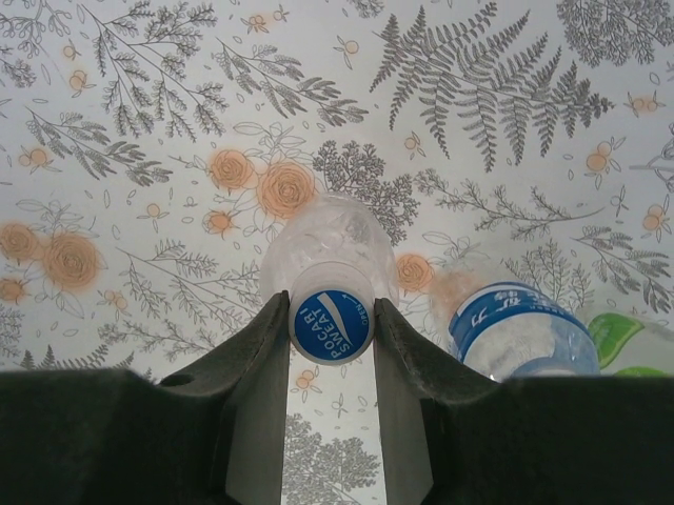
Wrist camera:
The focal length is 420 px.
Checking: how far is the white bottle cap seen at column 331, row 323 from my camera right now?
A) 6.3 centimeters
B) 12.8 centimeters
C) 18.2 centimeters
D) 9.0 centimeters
B
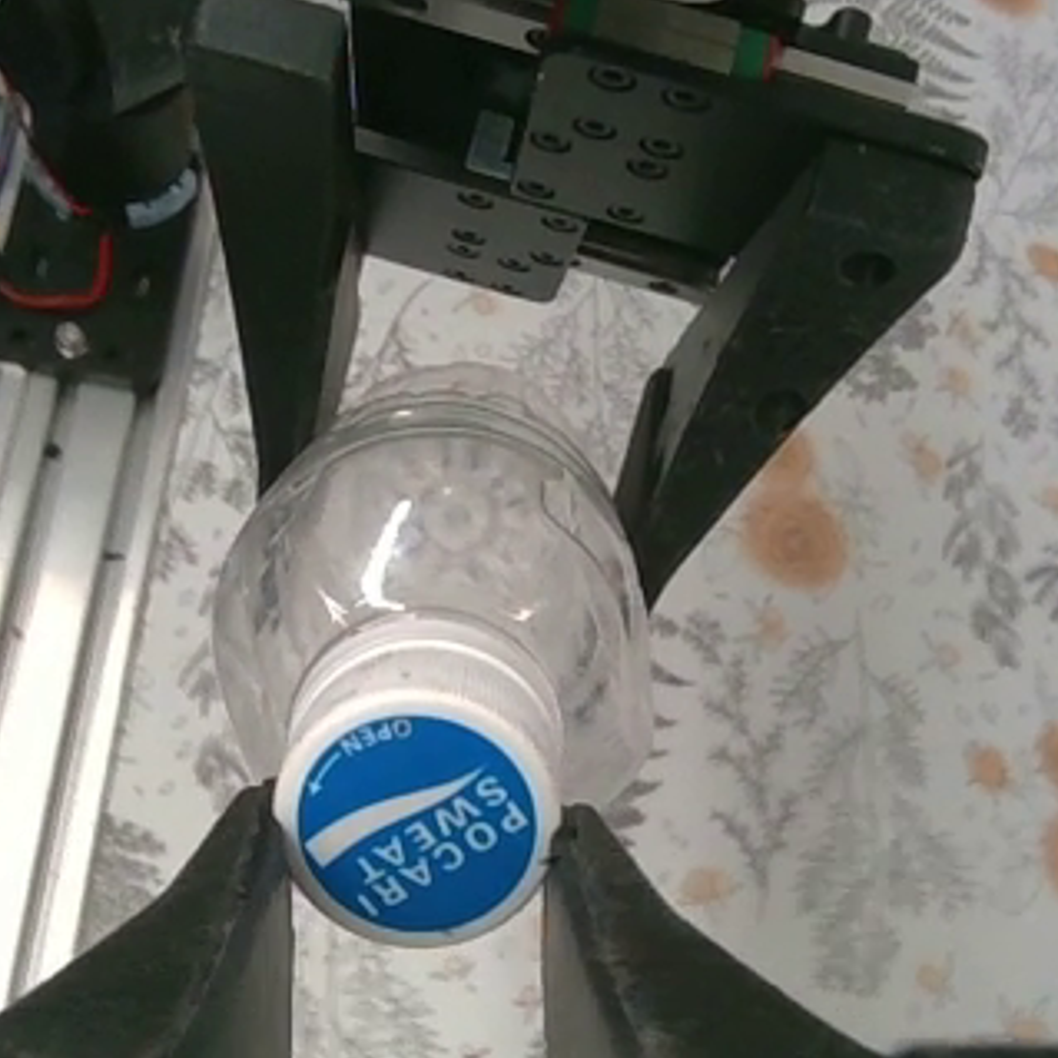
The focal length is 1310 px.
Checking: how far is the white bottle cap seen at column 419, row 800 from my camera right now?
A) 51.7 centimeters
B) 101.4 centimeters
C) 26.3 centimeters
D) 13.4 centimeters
D
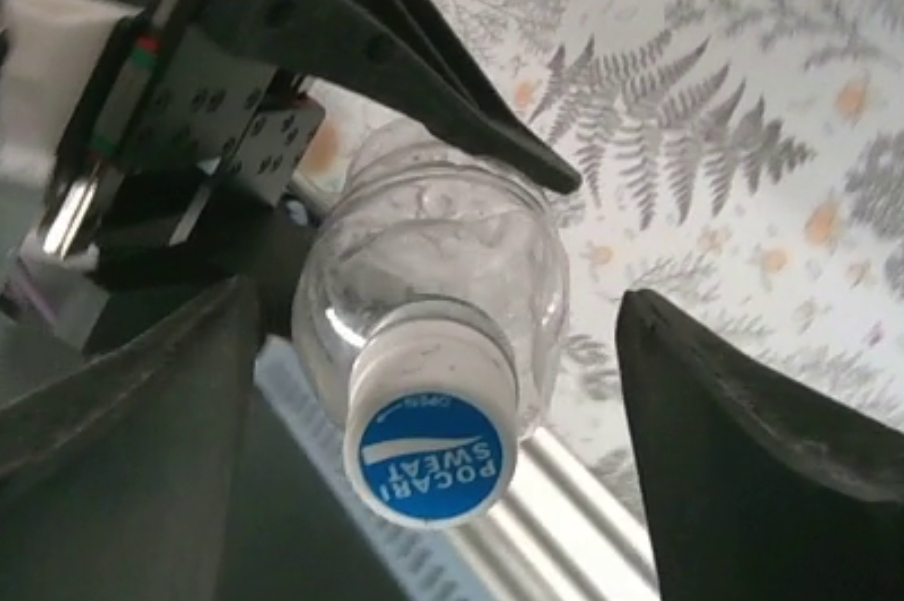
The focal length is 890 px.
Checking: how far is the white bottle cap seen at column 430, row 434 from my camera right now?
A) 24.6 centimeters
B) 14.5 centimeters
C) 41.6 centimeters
B
